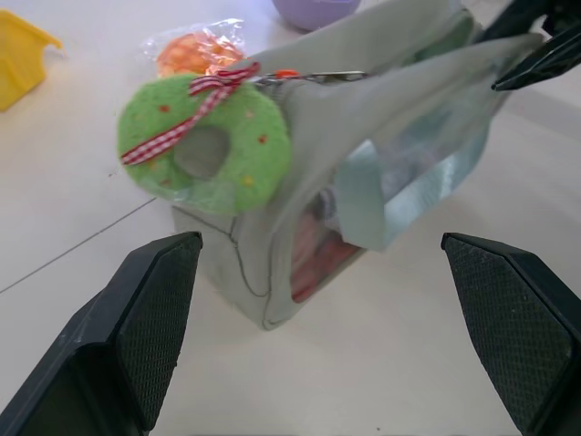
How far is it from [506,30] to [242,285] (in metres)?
0.22

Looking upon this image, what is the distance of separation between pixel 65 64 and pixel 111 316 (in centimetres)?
45.9

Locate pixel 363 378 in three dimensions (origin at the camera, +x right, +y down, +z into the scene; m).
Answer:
(0.049, 0.107, 0.239)

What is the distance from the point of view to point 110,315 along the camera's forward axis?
6.1 centimetres

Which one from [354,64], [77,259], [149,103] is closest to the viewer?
[149,103]

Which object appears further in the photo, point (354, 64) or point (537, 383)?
point (354, 64)

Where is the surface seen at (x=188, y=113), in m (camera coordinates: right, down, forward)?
(-0.042, -0.043, 0.150)

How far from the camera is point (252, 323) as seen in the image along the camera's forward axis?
25.7 centimetres

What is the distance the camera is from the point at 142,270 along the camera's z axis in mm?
72

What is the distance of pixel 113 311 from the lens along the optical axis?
0.204ft

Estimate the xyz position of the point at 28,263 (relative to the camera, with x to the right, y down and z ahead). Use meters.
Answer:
(-0.200, 0.035, 0.272)

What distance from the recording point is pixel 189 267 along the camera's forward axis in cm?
9.2

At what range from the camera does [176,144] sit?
153mm

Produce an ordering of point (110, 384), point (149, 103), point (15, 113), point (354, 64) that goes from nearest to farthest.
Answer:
1. point (110, 384)
2. point (149, 103)
3. point (354, 64)
4. point (15, 113)

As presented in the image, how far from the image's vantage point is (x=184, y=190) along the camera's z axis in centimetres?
15.7

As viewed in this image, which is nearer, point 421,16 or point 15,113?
point 421,16

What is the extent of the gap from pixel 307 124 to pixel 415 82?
0.06 metres

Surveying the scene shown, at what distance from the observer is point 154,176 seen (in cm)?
15.5

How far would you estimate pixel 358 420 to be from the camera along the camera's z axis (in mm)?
224

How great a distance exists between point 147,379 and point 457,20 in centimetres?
25.6

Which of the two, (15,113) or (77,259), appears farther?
(15,113)

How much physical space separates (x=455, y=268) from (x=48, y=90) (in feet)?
1.46

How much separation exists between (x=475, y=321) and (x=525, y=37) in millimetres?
194
